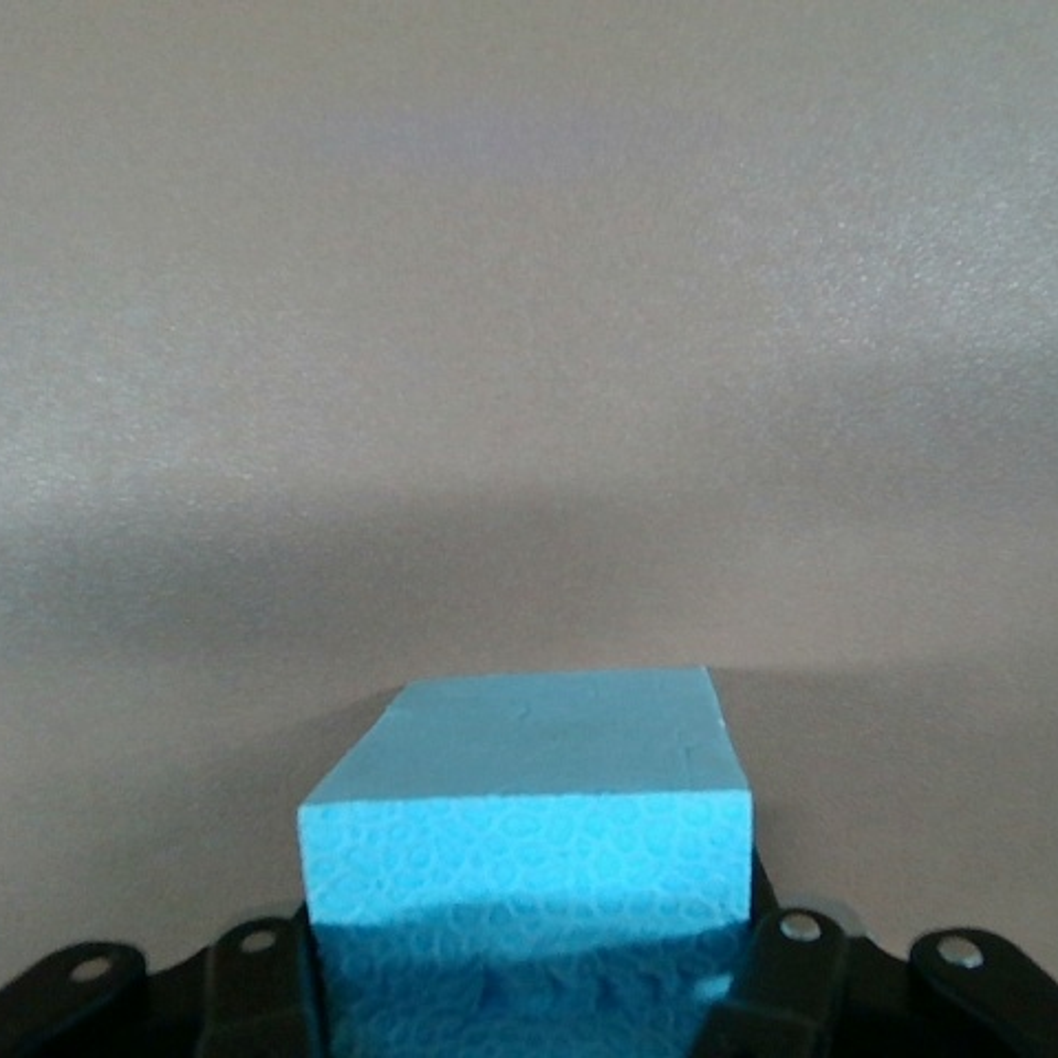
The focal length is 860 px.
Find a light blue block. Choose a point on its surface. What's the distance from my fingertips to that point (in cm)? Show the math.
Where the fingertips would meet: at (555, 843), depth ≈ 16.4 cm
Light blue block: at (530, 847), depth ≈ 10.9 cm
Ahead = object depth - fingertip depth = 10.9 - 16.4 = -5.5 cm
Right of the fingertips ≈ 0.0 cm
Down from the fingertips ≈ -1.9 cm
Straight-line distance = sqrt(ahead^2 + right^2 + down^2) = sqrt((-5.5)^2 + 0.0^2 + (-1.9)^2) = 5.8 cm
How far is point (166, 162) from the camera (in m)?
0.153
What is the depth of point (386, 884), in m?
0.111
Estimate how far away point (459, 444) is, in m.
0.161
